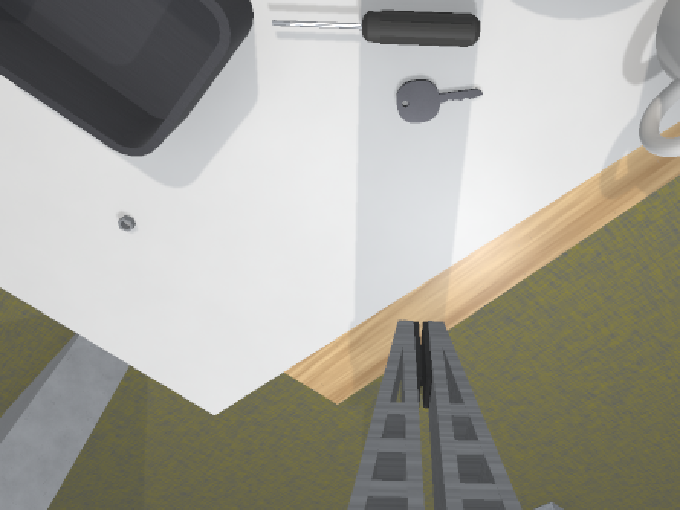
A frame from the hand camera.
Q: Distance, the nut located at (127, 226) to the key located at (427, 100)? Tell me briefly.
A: Approximately 23.0 centimeters.
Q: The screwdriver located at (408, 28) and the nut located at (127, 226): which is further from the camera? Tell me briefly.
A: The nut is the farther one.
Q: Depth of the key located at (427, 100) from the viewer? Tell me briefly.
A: About 28.4 centimeters.
